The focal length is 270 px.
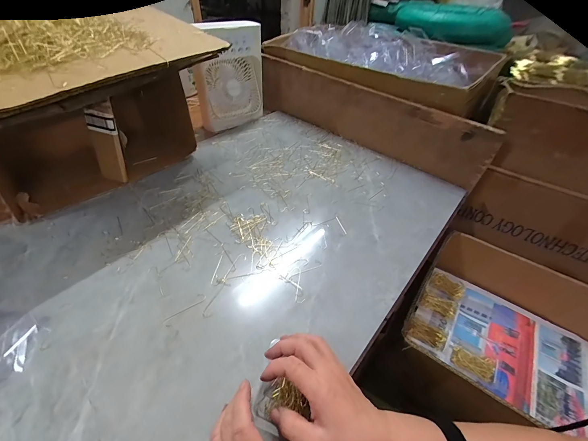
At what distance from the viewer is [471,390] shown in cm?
41.2

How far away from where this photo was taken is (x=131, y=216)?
515 millimetres

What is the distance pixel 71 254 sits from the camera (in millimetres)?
448

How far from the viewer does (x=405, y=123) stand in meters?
0.679

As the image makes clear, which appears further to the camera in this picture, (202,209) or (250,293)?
(202,209)

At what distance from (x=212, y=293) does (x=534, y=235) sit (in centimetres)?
74.6

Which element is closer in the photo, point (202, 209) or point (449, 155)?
point (202, 209)

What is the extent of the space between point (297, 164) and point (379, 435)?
0.554 meters

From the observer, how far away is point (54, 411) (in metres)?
0.298

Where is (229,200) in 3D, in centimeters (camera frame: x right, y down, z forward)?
(-13.3, -4.0, 56.6)

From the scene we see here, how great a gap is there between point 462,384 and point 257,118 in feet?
2.663

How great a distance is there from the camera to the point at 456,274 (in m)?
0.703

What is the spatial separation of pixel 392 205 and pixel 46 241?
65.1 centimetres

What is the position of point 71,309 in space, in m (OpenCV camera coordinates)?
(-0.308, 0.123, 0.378)

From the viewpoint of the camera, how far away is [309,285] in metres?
0.430

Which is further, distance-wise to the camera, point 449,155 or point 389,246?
point 449,155

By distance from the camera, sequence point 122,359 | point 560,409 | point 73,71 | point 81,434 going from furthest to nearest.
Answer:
1. point 560,409
2. point 73,71
3. point 122,359
4. point 81,434

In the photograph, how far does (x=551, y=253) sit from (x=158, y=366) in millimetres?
859

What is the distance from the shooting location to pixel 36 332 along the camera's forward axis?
1.159 ft

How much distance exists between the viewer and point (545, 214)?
0.657 meters

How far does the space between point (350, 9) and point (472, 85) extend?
1186 mm

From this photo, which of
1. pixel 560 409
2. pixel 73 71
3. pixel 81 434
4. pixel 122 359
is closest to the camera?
pixel 81 434

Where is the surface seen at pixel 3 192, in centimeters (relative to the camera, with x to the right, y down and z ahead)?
(-47.6, -4.6, 44.8)
